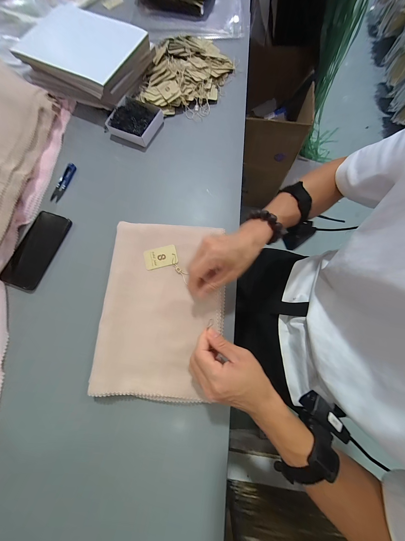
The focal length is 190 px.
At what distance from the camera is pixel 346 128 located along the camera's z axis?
1366mm

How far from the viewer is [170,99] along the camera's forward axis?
48.7 cm

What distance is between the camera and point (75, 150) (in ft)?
1.572

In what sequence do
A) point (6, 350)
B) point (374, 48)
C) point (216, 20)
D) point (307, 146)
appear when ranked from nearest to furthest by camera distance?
point (6, 350), point (216, 20), point (307, 146), point (374, 48)

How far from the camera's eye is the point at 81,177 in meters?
0.461

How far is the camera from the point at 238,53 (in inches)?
21.84

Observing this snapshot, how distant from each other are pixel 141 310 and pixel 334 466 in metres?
0.341

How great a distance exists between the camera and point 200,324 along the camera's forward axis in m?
0.347

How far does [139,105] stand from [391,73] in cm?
186.6

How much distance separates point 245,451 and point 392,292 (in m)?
0.692

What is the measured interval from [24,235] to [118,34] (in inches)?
21.85

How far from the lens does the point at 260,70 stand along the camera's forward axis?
85.0cm

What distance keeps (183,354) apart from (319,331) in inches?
9.85

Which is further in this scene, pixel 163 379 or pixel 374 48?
pixel 374 48

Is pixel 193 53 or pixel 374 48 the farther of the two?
pixel 374 48

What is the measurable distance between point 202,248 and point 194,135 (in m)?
0.377

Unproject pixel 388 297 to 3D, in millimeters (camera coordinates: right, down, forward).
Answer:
(224, 33, 232)

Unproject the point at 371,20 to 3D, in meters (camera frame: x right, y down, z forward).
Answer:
(1.405, -2.081, 1.606)

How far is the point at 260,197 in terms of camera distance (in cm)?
110.6

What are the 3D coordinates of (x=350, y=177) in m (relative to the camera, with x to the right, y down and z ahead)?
(0.231, -0.144, 0.301)

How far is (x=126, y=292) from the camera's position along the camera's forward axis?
0.355m

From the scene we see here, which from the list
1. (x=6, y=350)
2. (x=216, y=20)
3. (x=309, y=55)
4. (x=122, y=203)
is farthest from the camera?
(x=309, y=55)
